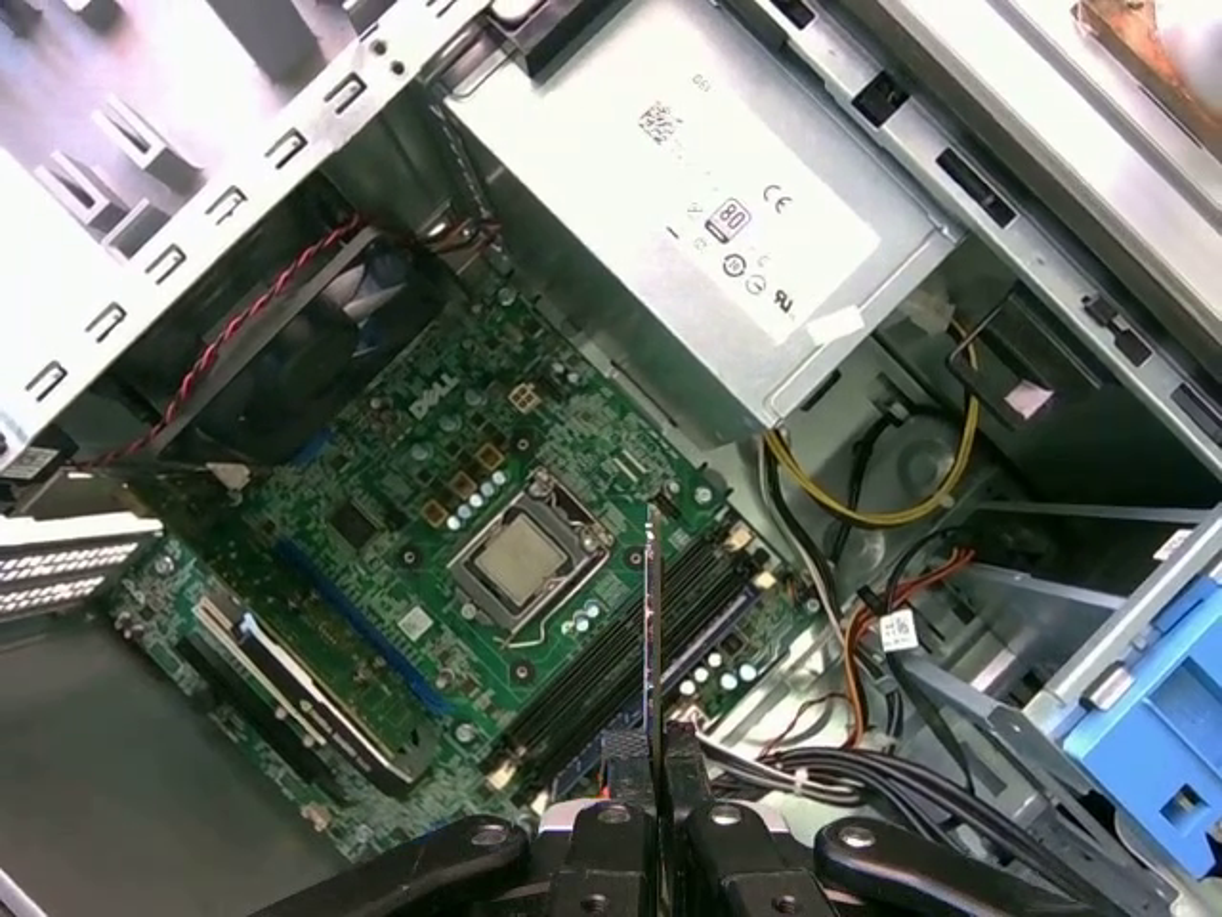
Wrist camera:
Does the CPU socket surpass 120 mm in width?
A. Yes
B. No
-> B
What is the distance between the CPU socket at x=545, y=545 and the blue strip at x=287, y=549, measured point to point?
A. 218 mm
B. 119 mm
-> B
